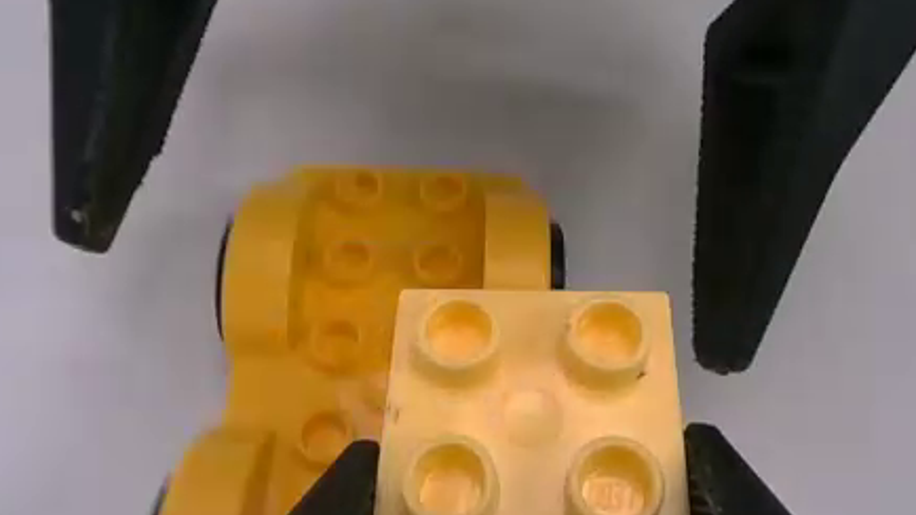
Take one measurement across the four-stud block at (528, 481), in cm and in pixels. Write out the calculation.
Real size ≈ 3.1 cm
Edge pixels: (376, 481), (687, 481)
Size in the image = 687 - 376 = 311 px
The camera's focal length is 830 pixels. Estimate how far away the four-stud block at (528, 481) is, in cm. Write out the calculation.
Distance = focal length · real size / size in the image = 830 · 3.1 / 311 = 8.3 cm
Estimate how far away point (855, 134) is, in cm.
11.9
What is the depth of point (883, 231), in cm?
19.1
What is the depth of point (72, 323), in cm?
16.2
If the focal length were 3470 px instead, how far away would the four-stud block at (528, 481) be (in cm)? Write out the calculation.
Distance = focal length · real size / size in the image = 3470 · 3.1 / 311 = 34.6 cm
